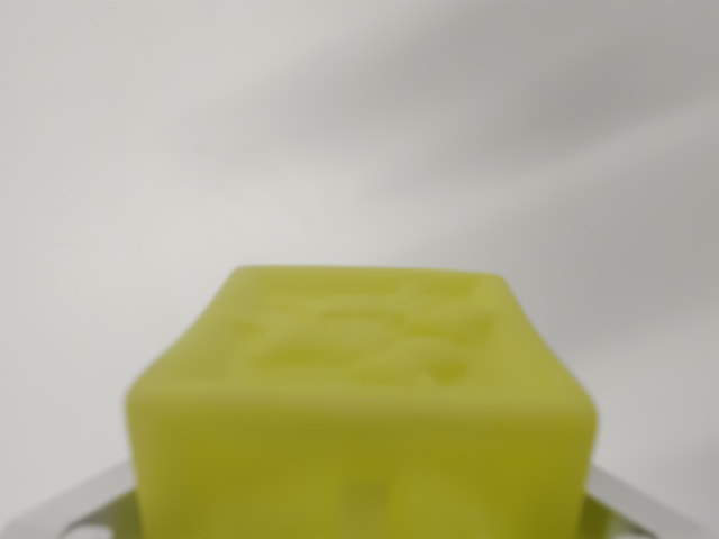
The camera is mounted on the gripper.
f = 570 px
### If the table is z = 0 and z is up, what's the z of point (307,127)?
0 mm

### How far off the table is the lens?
347 mm

